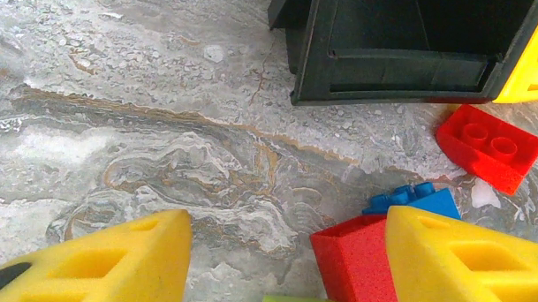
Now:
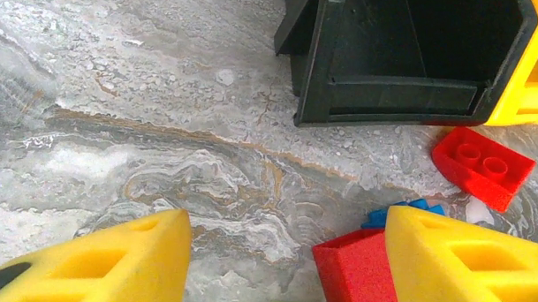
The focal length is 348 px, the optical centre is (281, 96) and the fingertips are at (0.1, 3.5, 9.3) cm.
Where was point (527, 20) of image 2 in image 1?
out of view
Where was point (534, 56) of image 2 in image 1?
out of view
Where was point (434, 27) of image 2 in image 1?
out of view
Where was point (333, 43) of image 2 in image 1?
[334, 12]
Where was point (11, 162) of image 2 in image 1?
out of view
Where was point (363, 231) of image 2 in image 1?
[364, 218]
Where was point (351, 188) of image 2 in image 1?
[351, 172]
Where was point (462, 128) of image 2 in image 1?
[468, 107]
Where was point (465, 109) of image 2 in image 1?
[474, 86]
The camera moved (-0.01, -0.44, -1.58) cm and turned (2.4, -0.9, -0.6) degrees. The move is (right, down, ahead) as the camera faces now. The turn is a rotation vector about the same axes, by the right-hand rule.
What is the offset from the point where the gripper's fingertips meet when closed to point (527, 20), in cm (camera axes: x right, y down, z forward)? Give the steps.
Same point in image 1: out of view, so can't triangulate
Depth by eye ≈ 17.6 cm
Right of the camera ≈ 12.6 cm
Down from the camera ≈ -3.9 cm
From the fingertips = (right, down, depth) − fingertips = (12.6, -3.9, 17.6) − (0.1, 3.5, 9.3) = (12.5, -7.4, 8.3) cm
Between the fingers? no
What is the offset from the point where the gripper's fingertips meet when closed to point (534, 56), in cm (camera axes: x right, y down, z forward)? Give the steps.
Same point in image 1: out of view, so can't triangulate
Depth by eye ≈ 18.7 cm
Right of the camera ≈ 13.8 cm
Down from the camera ≈ -2.2 cm
From the fingertips = (right, down, depth) − fingertips = (13.8, -2.2, 18.7) − (0.1, 3.5, 9.3) = (13.7, -5.7, 9.4) cm
Between the fingers? no
